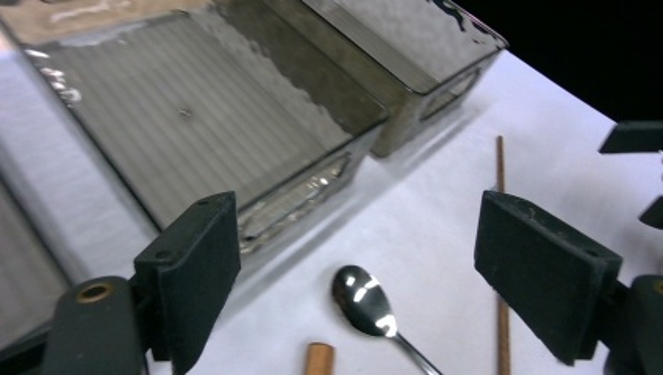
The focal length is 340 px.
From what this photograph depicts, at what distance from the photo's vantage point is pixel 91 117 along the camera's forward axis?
25.3cm

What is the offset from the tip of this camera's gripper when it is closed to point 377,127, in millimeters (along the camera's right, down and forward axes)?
(19, -45, 99)

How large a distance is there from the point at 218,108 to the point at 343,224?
145 mm

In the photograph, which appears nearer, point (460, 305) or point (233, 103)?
point (460, 305)

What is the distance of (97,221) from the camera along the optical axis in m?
0.215

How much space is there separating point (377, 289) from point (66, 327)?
0.191 m

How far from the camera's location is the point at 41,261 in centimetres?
19.4

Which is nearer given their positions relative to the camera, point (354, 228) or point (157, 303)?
point (157, 303)

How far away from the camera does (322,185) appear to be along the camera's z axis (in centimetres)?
22.9

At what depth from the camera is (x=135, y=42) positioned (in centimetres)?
30.7

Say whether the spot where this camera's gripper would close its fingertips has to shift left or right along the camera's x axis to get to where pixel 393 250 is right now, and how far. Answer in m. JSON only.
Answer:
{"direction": "right", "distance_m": 0.037}

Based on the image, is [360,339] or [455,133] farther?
[455,133]

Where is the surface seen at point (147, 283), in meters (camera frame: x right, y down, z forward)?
(-0.035, 0.018, 0.063)

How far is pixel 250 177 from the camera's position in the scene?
258 millimetres

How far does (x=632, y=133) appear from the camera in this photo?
0.235 metres

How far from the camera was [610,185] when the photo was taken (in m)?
0.356

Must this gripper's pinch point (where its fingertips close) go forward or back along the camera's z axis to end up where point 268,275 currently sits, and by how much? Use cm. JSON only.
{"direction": "forward", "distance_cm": 10.9}

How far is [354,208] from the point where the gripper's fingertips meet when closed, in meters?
0.154

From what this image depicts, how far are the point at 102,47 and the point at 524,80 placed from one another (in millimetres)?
470

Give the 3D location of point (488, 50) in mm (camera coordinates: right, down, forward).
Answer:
(149, -130, 321)

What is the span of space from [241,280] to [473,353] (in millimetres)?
161

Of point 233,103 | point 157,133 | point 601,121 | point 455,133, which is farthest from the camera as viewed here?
point 601,121

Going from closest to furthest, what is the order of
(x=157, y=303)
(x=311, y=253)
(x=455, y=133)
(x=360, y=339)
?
(x=157, y=303)
(x=360, y=339)
(x=311, y=253)
(x=455, y=133)

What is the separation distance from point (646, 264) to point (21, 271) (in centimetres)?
47.3

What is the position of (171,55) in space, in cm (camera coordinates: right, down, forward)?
(-14.8, -12.2, 31.1)

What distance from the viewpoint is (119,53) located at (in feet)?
0.968

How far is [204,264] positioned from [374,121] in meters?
0.174
